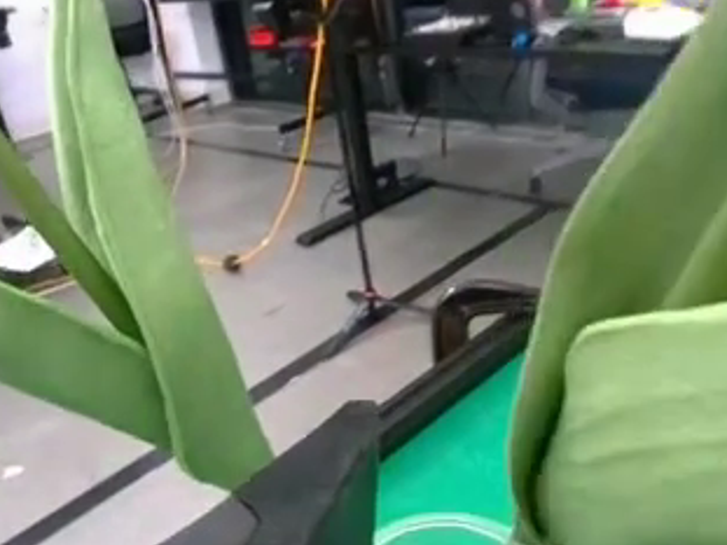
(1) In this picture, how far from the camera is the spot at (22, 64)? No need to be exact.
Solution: 449 centimetres
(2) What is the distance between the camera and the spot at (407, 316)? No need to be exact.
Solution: 230 centimetres
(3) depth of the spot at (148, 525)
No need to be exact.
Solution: 164 centimetres
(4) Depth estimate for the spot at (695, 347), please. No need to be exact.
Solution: 6 centimetres
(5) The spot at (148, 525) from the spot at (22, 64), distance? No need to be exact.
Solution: 365 centimetres
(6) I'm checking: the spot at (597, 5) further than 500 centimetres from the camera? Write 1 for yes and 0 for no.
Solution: 0
